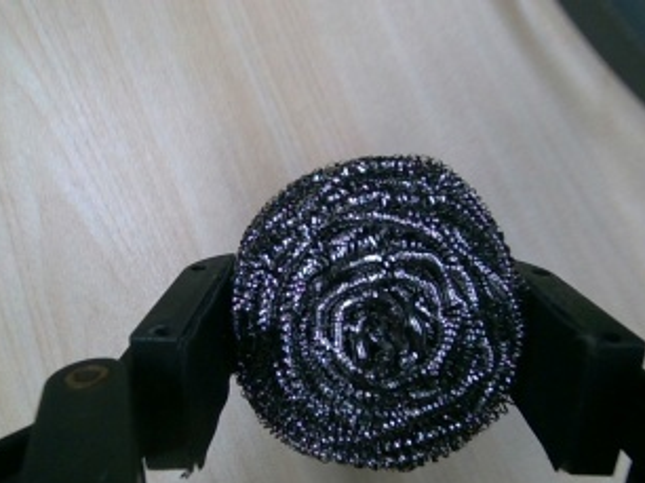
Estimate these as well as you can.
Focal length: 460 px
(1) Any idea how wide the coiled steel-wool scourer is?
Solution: 4.4 cm
